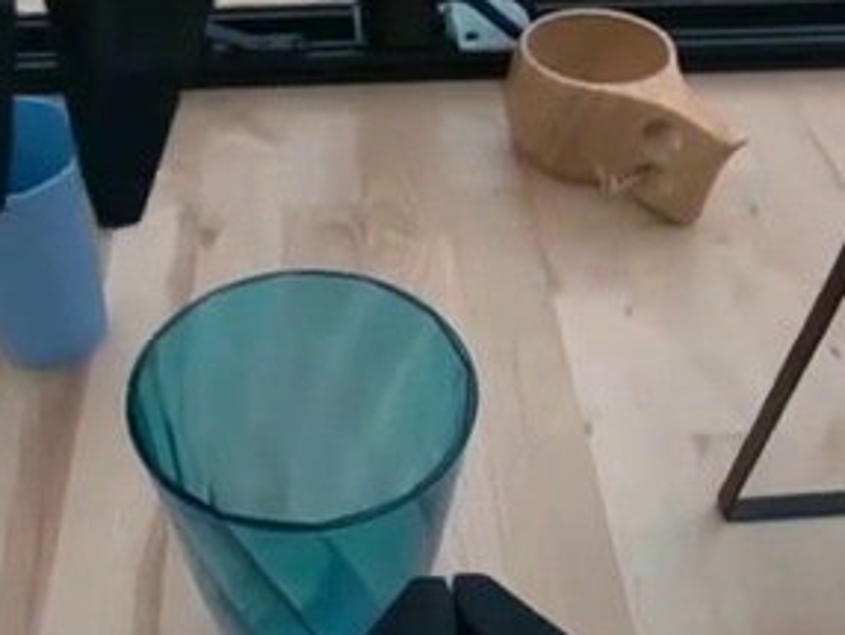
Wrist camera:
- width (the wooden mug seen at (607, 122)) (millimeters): 131
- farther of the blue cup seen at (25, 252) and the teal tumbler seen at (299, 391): blue cup
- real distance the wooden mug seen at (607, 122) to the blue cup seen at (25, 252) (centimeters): 31.1
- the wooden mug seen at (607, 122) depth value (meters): 0.512
